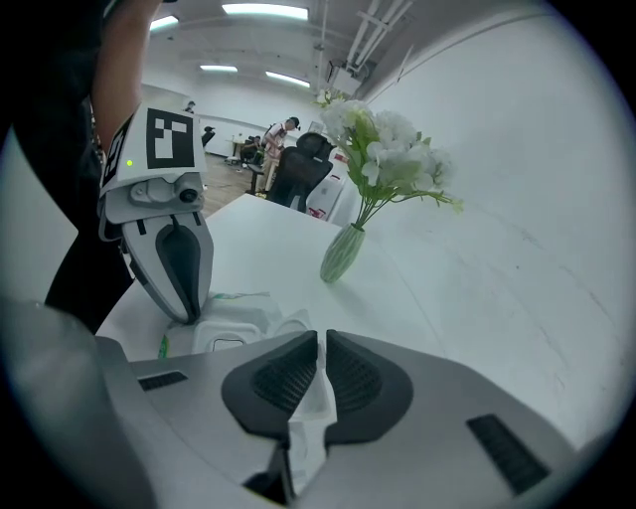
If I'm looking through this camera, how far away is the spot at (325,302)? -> Roughly 27.9 cm.
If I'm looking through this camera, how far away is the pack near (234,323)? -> Roughly 13.4 cm.
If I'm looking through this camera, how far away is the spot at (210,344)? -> Roughly 10.8 cm.
